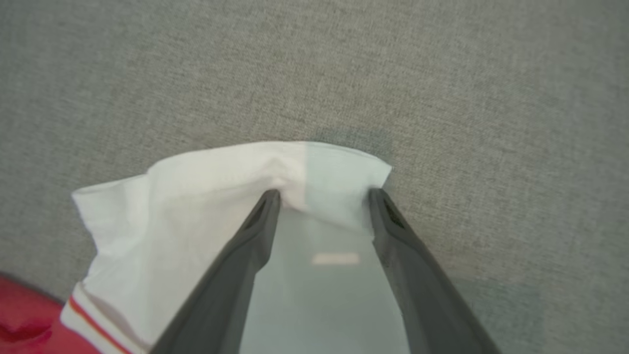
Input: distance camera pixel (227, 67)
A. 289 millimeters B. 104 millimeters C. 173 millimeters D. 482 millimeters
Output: B. 104 millimeters
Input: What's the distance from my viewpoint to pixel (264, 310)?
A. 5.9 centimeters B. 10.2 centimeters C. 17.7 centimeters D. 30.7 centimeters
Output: B. 10.2 centimeters
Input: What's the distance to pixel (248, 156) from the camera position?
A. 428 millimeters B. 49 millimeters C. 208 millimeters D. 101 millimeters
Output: D. 101 millimeters
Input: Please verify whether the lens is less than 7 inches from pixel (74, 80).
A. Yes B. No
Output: A. Yes
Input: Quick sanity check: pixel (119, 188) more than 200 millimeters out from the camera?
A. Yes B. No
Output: B. No
